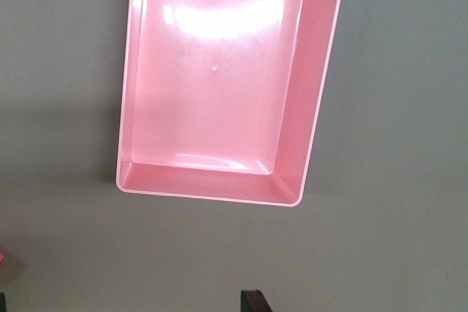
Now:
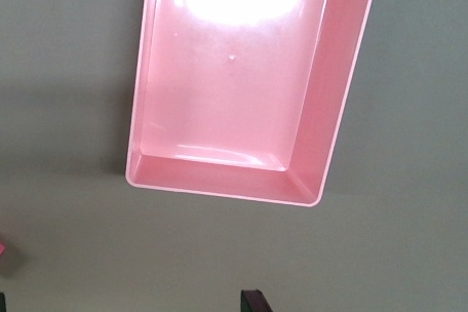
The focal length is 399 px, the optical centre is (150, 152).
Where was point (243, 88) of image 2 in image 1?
[226, 97]
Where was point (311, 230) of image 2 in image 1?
[297, 231]
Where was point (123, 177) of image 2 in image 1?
[114, 183]
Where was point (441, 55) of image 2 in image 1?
[411, 61]
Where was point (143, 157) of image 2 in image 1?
[133, 165]
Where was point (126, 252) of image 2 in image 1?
[121, 258]
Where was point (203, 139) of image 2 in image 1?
[190, 146]
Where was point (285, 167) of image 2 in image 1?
[270, 171]
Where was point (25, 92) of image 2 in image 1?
[20, 107]
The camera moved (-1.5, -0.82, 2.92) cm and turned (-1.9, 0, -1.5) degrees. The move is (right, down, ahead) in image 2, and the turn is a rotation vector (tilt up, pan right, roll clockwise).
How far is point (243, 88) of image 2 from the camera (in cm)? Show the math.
In image 1: (226, 97)
Lens distortion: small
With the camera's turn undone = (226, 97) rotated by (1.9, 0, 1.5) degrees = (228, 85)
Parallax in x = 228 − 243 = -15 px
Pixels from centre = 228 − 150 = 78 px
Depth = (focal length × move right − pixels from centre × move ahead) / parallax = (399 × (-1.5) − 78 × 2.92) / (-15) = (-598.5 − 227.76) / (-15) = -826.26 / (-15) = 55.1 cm
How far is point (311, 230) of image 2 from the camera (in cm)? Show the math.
In image 1: (297, 231)
Lens distortion: small
With the camera's turn undone = (297, 231) rotated by (1.9, 0, 1.5) degrees = (294, 221)
Parallax in x = 294 − 311 = -17 px
Pixels from centre = 294 − 150 = 144 px
Depth = (focal length × move right − pixels from centre × move ahead) / parallax = (399 × (-1.5) − 144 × 2.92) / (-17) = (-598.5 − 420.48) / (-17) = -1018.98 / (-17) = 59.9 cm
